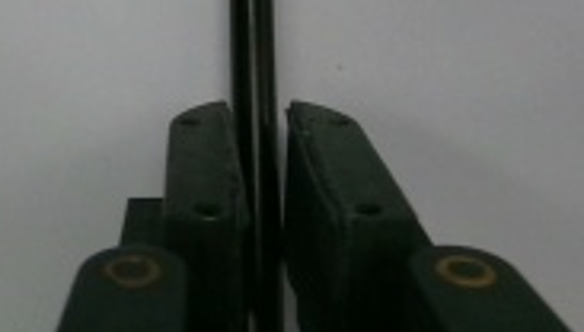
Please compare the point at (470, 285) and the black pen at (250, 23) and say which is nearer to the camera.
Going with the point at (470, 285).
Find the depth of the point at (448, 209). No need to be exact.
Somewhere near 0.12 metres.
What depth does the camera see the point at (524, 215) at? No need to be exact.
That's 0.12 metres.
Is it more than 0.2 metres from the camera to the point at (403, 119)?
No
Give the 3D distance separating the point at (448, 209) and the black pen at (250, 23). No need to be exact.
Just about 0.04 metres.
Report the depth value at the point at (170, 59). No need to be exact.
0.12 metres.
